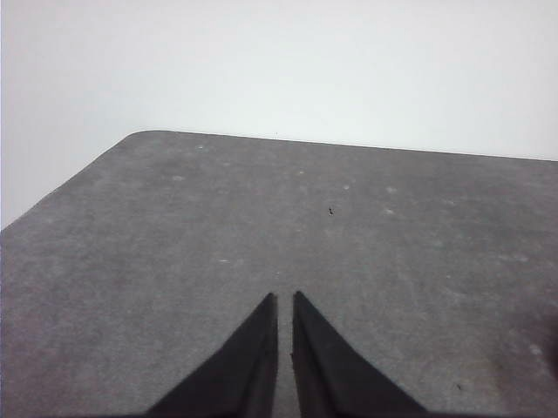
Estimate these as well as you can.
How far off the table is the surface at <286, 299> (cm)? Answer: 0.0 centimetres
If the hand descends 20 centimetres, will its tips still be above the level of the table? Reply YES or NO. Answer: NO
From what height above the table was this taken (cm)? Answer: 22.7 centimetres
